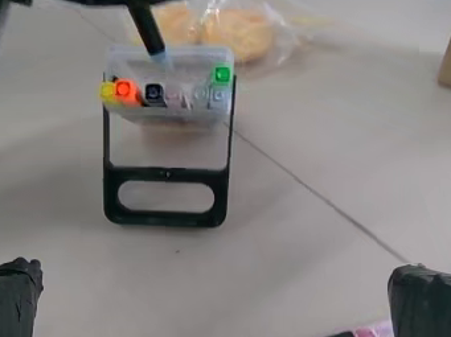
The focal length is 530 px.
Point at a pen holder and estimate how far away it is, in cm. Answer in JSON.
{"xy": [167, 115], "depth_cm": 28.7}
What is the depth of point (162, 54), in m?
0.283
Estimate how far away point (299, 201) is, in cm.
34.3
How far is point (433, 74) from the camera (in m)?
0.455
